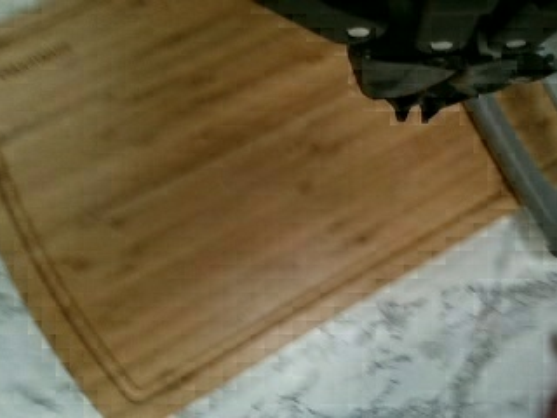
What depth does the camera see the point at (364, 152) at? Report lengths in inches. approximately 14.5 in
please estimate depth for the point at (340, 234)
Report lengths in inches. approximately 14.1 in
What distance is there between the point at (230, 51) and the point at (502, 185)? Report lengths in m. approximately 0.213 m
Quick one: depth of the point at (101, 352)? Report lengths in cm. approximately 34.3 cm
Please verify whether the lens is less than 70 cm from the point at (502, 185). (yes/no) yes
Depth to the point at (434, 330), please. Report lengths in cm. approximately 36.6 cm
